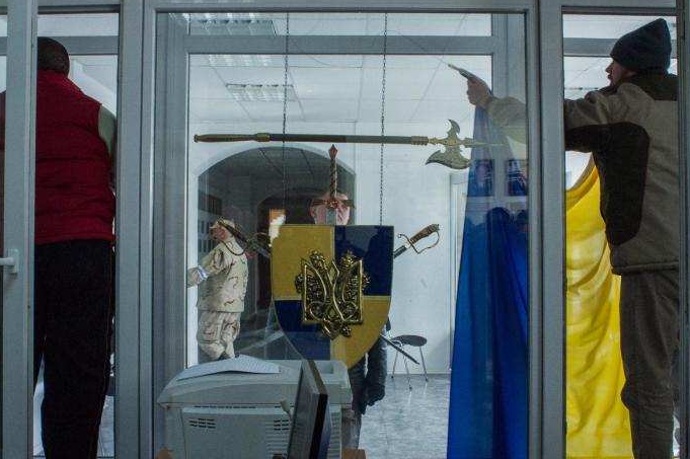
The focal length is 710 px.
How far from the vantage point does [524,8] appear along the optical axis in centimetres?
239

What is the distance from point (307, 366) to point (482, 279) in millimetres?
1367

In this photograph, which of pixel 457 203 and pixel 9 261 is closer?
pixel 9 261

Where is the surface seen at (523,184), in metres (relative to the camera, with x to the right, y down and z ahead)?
(0.61, -0.15, 2.41)

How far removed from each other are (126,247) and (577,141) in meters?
1.56

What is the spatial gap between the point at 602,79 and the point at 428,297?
1.03 m

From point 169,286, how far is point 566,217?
4.81 feet

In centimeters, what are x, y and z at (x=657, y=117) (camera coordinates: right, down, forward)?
(103, -37, 236)

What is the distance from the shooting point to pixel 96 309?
7.71 ft

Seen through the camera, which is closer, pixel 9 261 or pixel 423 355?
pixel 9 261

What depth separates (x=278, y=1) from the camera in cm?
241

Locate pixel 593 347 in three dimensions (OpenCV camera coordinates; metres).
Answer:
(0.93, 0.44, 2.67)

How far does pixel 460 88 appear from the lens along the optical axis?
2567 mm

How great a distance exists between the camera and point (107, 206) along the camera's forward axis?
7.84 ft

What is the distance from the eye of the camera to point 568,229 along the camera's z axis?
269cm

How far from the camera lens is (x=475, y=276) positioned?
8.32 ft

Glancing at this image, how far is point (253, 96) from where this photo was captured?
101 inches

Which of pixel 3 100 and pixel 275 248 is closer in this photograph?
pixel 3 100

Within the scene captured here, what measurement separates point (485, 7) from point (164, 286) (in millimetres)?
1468

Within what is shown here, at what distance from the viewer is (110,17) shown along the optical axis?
8.21 ft

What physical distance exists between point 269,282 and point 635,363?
1270mm
